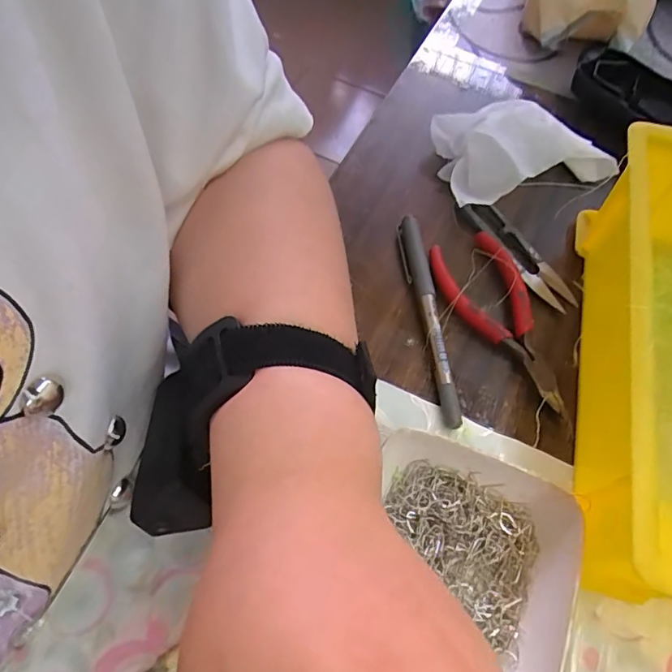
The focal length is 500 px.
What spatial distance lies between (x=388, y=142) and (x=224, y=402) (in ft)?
0.894

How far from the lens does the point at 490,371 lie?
0.284 meters

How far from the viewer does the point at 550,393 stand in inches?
10.52

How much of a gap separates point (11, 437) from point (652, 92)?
1.486ft

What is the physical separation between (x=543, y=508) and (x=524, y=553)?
0.074ft

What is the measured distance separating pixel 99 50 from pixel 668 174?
0.299 meters

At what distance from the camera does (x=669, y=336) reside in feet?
0.937

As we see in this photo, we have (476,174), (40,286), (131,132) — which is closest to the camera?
(40,286)

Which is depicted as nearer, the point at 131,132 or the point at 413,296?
the point at 131,132

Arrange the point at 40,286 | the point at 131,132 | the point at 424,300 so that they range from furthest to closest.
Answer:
1. the point at 424,300
2. the point at 131,132
3. the point at 40,286

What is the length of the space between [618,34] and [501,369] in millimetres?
324

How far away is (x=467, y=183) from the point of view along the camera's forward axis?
33.2 centimetres

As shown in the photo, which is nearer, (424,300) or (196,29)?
(196,29)

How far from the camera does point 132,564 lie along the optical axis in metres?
0.228

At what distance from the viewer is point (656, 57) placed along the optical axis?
17.38 inches

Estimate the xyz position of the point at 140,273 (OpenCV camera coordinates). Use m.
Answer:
(-0.081, -0.026, 0.208)

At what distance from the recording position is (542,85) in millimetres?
414

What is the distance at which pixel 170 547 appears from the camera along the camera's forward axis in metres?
0.232

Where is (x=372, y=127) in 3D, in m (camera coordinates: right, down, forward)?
(0.028, -0.160, 0.384)

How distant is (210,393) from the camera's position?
18.3 centimetres

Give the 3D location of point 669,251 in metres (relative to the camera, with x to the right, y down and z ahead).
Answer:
(0.210, -0.054, 0.316)

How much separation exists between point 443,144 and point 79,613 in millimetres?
352

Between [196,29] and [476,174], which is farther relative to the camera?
[476,174]
